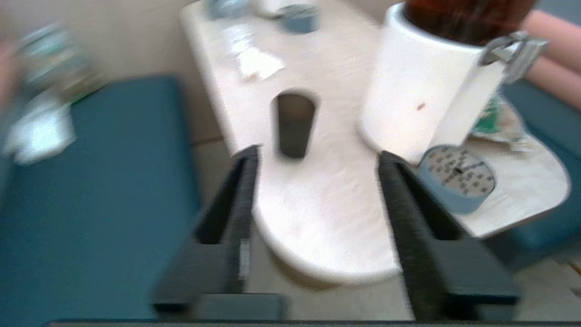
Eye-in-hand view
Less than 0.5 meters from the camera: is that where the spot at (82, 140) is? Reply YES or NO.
NO

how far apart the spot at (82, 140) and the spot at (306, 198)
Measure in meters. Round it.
0.90 meters

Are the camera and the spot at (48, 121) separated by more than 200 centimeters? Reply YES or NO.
NO

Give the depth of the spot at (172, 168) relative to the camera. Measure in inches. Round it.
37 inches

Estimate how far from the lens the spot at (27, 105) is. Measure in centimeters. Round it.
112 centimeters

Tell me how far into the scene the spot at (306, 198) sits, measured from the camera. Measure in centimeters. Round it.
52 centimeters

